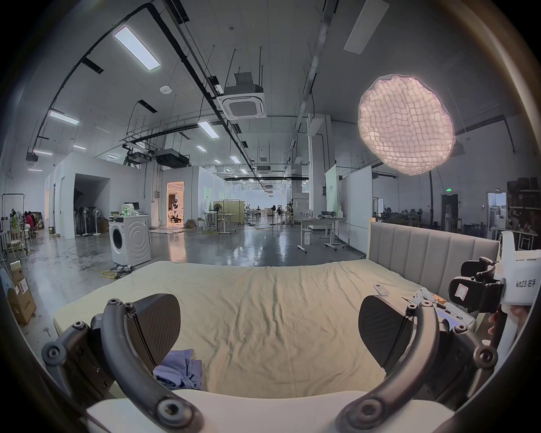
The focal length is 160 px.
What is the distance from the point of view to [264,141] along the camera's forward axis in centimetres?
837.8

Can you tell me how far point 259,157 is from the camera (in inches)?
362.96

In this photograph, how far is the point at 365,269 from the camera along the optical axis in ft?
3.51

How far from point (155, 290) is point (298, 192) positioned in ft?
25.28

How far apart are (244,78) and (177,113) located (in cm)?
341.0

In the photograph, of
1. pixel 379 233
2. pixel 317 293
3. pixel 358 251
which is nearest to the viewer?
pixel 317 293

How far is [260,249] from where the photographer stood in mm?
3827

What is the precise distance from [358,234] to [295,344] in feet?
10.90

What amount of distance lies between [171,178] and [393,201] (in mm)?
13032

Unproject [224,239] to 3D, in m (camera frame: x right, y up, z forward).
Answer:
(-1.428, -0.707, 4.856)

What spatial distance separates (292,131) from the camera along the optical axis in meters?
7.50

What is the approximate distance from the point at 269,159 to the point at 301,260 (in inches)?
301.79

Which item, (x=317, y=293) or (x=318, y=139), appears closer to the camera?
(x=317, y=293)

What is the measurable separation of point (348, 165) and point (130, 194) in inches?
457.23

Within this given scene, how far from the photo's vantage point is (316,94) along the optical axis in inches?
183.30

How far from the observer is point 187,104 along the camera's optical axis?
4.83 metres

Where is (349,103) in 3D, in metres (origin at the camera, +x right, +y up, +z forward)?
(3.139, 4.531, 4.873)

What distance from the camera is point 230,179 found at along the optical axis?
7820 mm

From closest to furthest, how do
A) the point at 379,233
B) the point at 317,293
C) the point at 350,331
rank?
the point at 350,331
the point at 317,293
the point at 379,233

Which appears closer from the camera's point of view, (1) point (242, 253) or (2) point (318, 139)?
(1) point (242, 253)

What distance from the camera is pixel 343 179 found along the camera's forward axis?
405.4 cm

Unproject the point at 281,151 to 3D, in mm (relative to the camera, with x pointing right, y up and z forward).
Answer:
(648, 3816, 8783)

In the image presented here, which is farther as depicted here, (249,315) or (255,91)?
(255,91)
